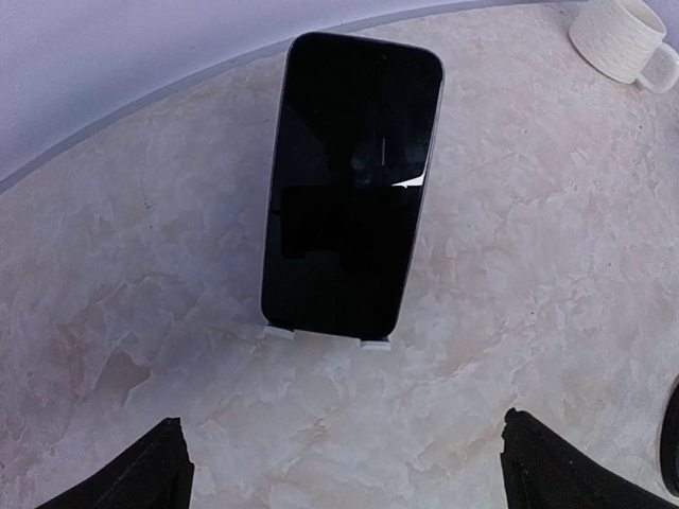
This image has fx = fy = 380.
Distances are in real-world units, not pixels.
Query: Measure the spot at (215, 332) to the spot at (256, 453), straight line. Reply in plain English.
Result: Straight line: 7.3 centimeters.
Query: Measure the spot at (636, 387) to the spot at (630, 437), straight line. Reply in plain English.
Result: Straight line: 3.7 centimeters.
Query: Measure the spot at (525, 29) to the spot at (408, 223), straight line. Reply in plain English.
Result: Straight line: 33.2 centimeters.
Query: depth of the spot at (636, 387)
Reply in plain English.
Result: The camera is 20.3 centimeters from the spot at (636, 387).
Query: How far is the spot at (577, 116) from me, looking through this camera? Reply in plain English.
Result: I'd say 28.5 centimeters.
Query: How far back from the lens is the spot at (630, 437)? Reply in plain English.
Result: 19.1 centimeters.
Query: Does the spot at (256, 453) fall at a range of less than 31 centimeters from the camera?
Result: Yes
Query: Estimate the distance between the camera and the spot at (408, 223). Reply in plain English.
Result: It's 17.1 centimeters away.
